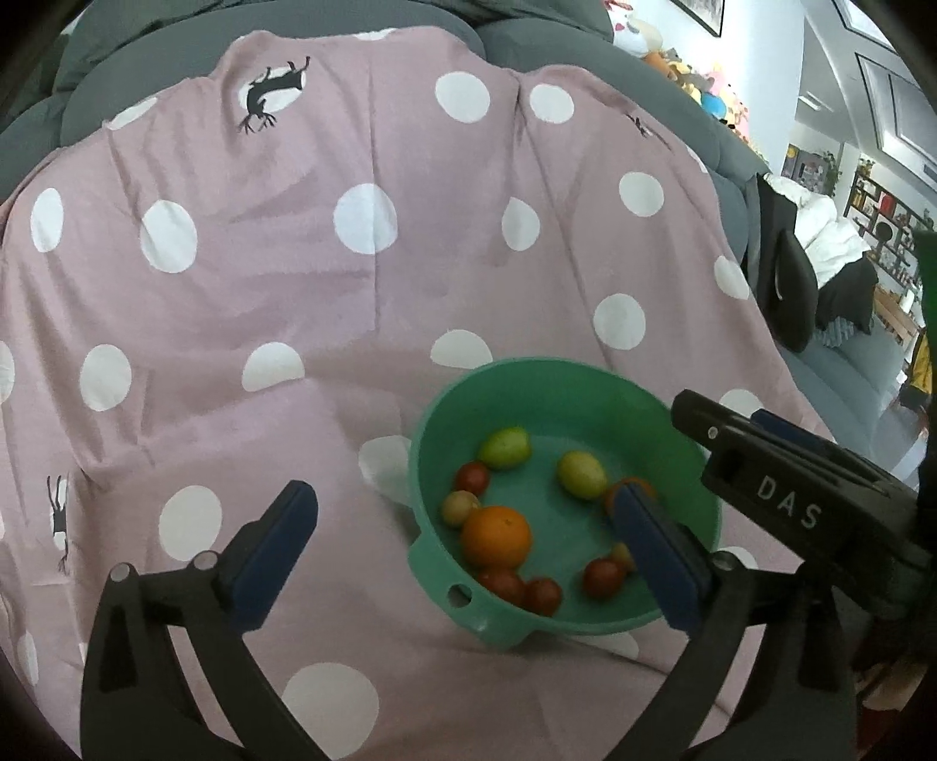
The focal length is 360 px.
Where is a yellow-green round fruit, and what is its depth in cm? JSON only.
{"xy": [460, 503], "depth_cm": 23.2}
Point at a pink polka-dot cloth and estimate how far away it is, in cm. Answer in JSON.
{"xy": [245, 284], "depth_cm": 28.2}
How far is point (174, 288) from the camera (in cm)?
24.5
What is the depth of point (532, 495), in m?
0.27
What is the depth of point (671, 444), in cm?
24.0
